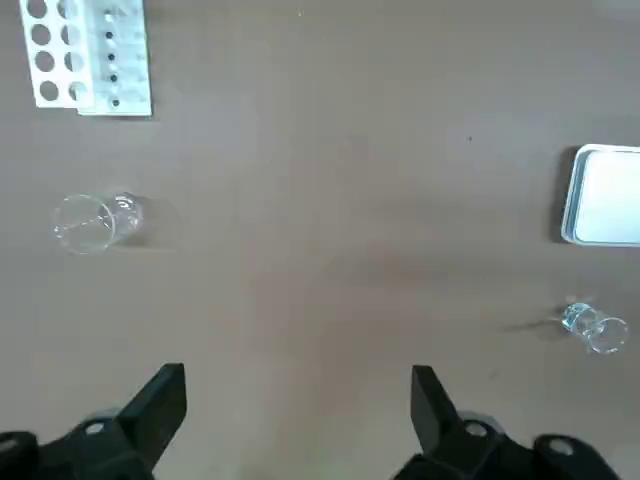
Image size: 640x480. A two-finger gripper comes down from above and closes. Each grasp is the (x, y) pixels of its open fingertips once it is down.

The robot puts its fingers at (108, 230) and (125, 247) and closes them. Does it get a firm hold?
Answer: Yes

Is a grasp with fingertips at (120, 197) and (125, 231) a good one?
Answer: No

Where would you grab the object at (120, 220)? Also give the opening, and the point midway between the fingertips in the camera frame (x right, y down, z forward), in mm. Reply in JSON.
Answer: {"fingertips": [[109, 228], [134, 212]], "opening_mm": 47, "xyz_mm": [-301, -38, 582]}

